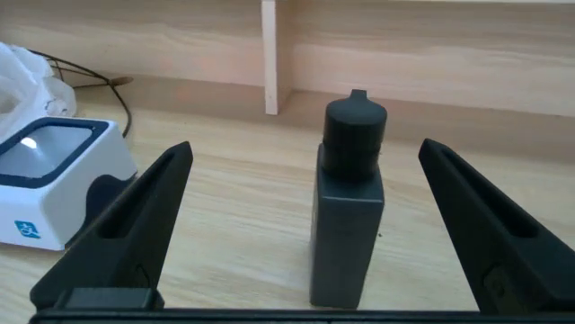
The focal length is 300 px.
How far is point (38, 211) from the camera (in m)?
0.23
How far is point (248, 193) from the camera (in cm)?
31.3
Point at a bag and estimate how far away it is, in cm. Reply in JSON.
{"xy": [37, 97], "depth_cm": 39.9}
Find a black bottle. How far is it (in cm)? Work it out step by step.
Location: (348, 192)
Edge pixels: (315, 196), (384, 201)
Size in pixels = √((384 - 315)² + (201 - 196)²) = 69 px
True size ≈ 3.4 cm
Distance = focal length × true size / size in pixels = 300 × 3.4 / 69 = 14.8 cm
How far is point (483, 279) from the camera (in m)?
0.08
